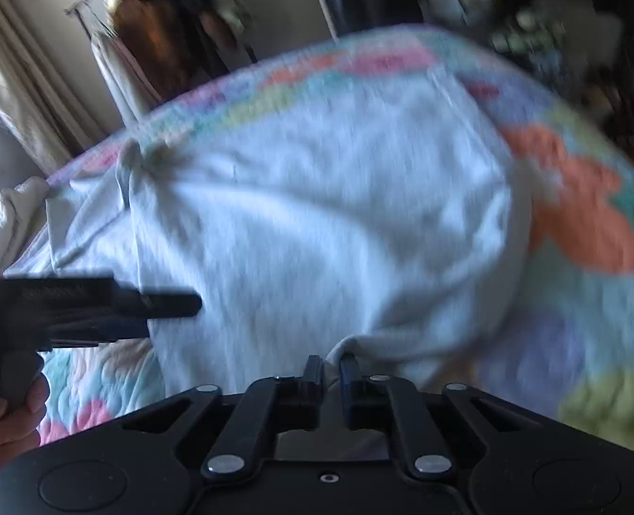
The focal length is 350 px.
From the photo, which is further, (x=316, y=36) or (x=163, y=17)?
(x=316, y=36)

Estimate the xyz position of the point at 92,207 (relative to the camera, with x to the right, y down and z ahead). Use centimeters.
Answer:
(-31.4, -7.6, 41.7)

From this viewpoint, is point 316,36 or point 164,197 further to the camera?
point 316,36

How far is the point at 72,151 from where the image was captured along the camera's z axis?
49.83 inches

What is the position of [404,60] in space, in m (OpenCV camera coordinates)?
(0.126, -0.295, 0.452)

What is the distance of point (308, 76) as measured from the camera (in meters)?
0.522

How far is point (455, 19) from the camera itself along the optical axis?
84.7 centimetres

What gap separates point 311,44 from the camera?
1.171 meters

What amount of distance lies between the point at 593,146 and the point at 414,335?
0.775 feet

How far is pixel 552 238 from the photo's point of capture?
0.565ft

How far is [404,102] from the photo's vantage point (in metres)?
0.330

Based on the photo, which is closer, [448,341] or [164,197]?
[448,341]

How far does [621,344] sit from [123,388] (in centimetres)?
30.2

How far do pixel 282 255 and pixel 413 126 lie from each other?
178 millimetres

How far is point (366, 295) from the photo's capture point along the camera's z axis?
0.543 ft

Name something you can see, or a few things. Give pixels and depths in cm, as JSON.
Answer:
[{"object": "quilt", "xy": [581, 202], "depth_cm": 18.1}]

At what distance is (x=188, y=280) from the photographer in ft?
0.728

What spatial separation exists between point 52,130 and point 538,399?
172.9 cm
